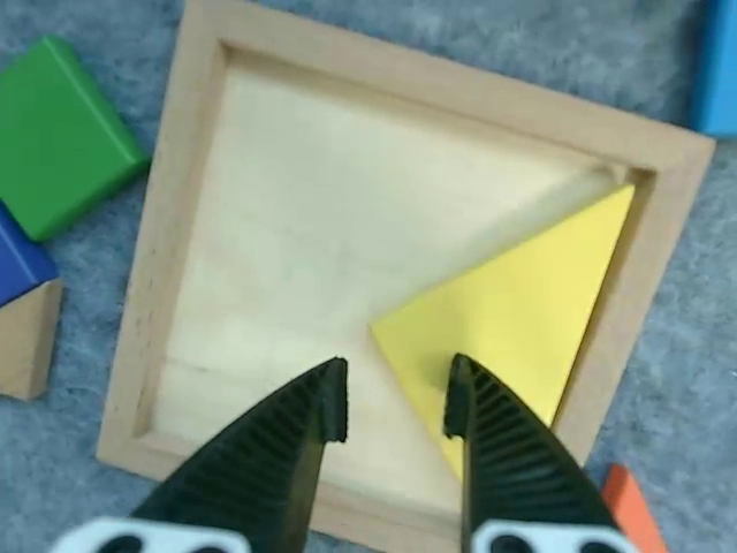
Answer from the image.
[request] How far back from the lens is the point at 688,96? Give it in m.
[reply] 0.125 m
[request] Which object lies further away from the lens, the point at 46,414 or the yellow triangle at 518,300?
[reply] The point at 46,414
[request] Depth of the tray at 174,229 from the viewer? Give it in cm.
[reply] 14.3 cm
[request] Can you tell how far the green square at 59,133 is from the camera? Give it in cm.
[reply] 13.8 cm
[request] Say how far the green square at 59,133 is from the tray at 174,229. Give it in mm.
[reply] 38 mm
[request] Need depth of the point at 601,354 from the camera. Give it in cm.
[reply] 13.4 cm
